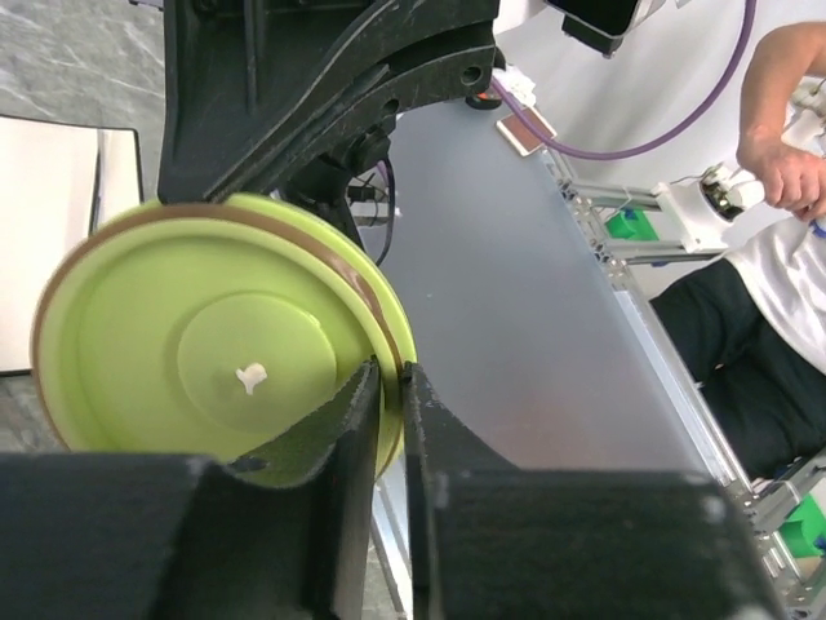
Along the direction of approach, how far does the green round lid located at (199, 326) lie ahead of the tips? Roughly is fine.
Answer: 8 millimeters
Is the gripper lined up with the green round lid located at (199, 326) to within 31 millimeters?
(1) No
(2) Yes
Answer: 1
